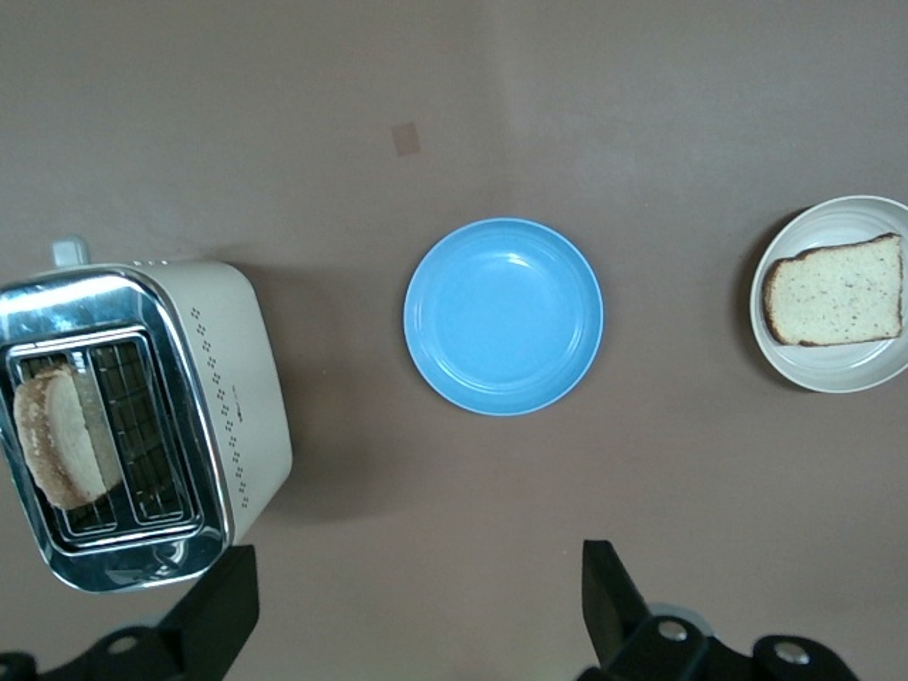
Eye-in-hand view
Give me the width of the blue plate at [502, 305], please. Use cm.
Roughly 20.0 cm.
